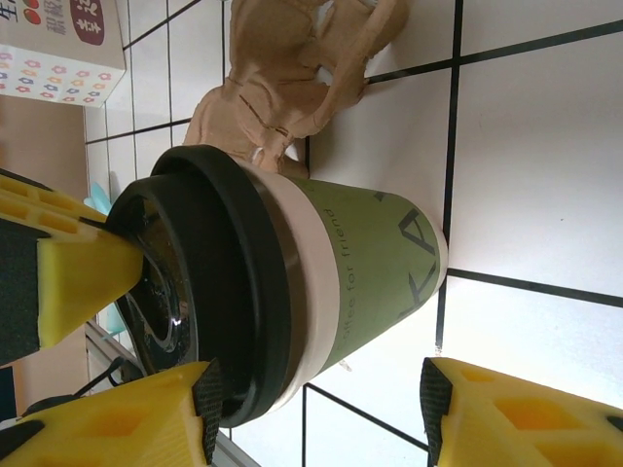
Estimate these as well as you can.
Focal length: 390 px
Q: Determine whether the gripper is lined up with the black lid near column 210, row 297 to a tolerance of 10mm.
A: Nope.
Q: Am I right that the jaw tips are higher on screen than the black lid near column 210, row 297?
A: Nope.
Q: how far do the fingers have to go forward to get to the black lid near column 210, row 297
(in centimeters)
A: The black lid near column 210, row 297: 0.8cm.
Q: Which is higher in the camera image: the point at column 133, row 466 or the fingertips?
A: In the camera image, the fingertips appear higher than the point at column 133, row 466.
